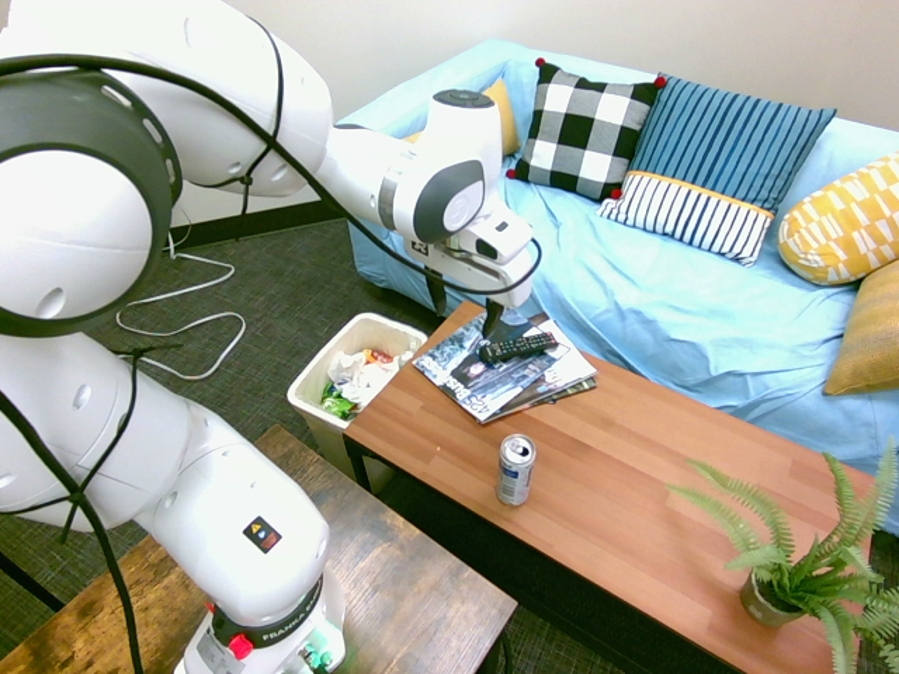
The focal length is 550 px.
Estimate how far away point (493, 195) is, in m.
0.66
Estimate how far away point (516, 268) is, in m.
0.68
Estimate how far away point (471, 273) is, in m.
0.74
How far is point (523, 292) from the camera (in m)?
0.71
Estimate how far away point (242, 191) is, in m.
0.37
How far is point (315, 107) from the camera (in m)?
0.35
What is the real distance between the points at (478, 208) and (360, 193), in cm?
12.9
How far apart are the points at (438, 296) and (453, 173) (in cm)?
29.7
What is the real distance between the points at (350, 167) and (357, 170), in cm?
0.9
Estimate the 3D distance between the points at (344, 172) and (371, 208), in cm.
4.7
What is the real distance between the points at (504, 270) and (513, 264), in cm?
1.2
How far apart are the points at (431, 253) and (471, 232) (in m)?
0.12
